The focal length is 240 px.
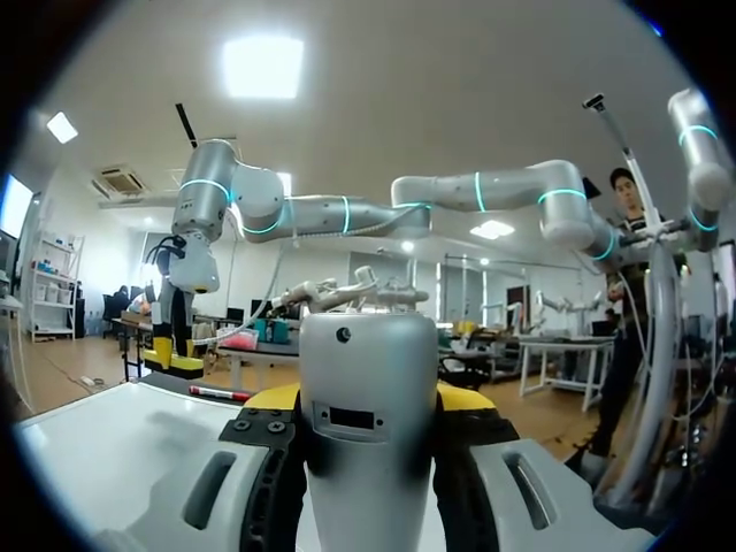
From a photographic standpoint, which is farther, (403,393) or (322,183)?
(322,183)

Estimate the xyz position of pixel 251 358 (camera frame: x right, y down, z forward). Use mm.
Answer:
(-655, 395, 1147)

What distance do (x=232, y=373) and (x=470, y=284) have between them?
14.983 ft

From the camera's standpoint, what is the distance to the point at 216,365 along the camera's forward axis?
10.362 ft

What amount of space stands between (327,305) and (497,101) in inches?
81.26

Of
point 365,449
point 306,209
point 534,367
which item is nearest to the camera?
point 365,449

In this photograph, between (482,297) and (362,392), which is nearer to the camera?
(362,392)

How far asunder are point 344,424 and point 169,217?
510.4 centimetres

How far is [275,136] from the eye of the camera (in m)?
1.960

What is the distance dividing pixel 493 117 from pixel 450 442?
7.681 feet

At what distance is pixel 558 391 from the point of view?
2402mm

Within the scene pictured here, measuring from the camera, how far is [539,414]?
1.822 meters

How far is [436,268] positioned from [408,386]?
5.129 meters

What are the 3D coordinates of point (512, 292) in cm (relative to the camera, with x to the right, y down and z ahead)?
(314.6, 18.2, 490.1)

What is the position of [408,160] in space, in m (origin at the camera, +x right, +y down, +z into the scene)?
(0.380, -1.345, 2.376)

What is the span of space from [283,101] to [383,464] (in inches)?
90.19

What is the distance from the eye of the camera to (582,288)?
9.755 ft

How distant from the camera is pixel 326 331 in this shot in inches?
3.11

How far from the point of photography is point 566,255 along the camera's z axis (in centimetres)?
378.0

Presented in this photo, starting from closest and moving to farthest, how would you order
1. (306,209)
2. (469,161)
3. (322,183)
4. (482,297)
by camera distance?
(306,209), (469,161), (322,183), (482,297)

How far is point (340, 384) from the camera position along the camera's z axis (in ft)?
0.246

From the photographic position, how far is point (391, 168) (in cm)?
255.2

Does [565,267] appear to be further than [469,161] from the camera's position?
Yes
